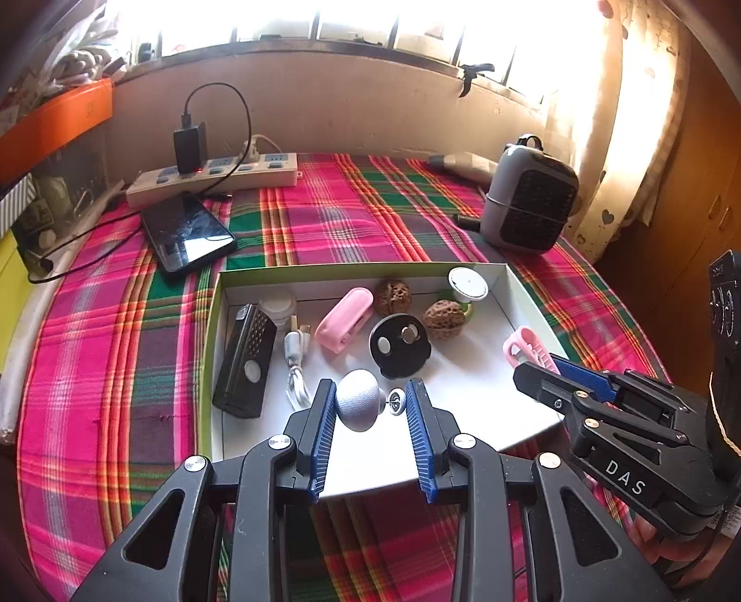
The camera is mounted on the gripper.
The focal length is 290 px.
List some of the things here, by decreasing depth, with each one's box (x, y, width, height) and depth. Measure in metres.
white power strip: [126, 153, 172, 56]; 0.319 m
gray portable speaker: [480, 135, 98, 118]; 0.263 m
black charger: [173, 110, 34, 65]; 0.262 m
black smartphone: [140, 193, 97, 85]; 0.231 m
white cardboard box: [198, 263, 367, 234]; 0.196 m
pink plastic object: [314, 288, 59, 65]; 0.177 m
white USB cable: [284, 330, 28, 81]; 0.171 m
pink plastic object: [503, 326, 57, 48]; 0.160 m
black rectangular device: [213, 304, 64, 115]; 0.139 m

